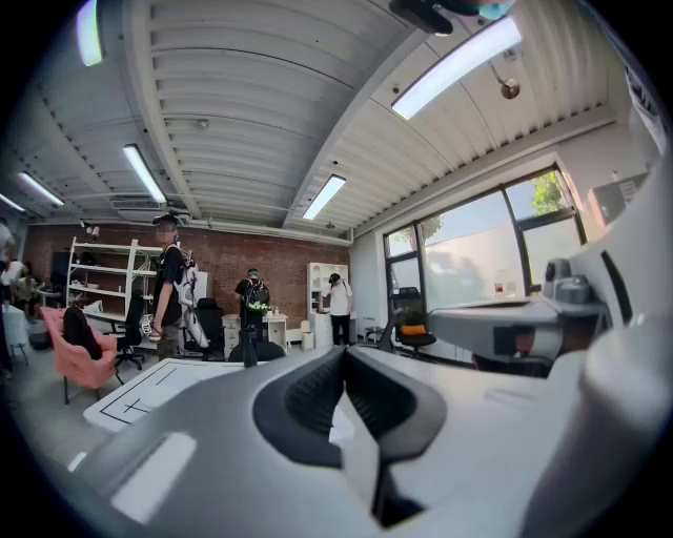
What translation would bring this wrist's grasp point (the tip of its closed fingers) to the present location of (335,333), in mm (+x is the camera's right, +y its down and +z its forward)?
(-123, 1278, 2963)

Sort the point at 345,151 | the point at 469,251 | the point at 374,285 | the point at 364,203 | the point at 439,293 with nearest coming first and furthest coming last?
the point at 345,151, the point at 469,251, the point at 439,293, the point at 364,203, the point at 374,285

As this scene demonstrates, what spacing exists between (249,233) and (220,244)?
68.4 cm

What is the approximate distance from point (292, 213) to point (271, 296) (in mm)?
1823

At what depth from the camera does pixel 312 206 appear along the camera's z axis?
2402 mm

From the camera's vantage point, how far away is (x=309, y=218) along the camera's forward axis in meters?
2.783

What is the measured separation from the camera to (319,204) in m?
2.356

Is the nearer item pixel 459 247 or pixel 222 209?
pixel 459 247

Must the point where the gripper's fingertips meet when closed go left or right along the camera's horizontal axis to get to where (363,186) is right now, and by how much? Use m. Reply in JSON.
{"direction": "right", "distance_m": 0.349}

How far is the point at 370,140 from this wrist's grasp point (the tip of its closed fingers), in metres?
2.137

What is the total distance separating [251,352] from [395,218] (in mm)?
3220

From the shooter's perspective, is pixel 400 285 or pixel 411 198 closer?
pixel 411 198

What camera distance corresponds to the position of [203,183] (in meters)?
1.890

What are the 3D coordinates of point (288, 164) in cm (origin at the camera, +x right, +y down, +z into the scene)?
(-72.0, -141.3, 187.7)

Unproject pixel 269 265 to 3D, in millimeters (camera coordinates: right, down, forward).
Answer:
(-1609, -61, 3373)

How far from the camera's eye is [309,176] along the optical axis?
1.921 metres

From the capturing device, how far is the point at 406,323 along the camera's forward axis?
2306mm

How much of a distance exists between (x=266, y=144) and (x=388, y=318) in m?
3.742

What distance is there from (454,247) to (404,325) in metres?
1.543

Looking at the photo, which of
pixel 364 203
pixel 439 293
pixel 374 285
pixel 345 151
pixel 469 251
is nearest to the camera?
pixel 345 151

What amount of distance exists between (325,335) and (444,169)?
3.592 m

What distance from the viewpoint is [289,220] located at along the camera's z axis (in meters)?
3.200

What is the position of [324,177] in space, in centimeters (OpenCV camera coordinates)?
(-25.8, -136.5, 217.8)

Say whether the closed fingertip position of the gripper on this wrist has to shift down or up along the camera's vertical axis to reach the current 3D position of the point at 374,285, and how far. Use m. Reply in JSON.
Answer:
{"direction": "down", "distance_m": 0.333}

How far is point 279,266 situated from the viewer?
347.5 centimetres

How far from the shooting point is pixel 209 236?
109.87 inches

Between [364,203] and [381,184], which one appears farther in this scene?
[364,203]
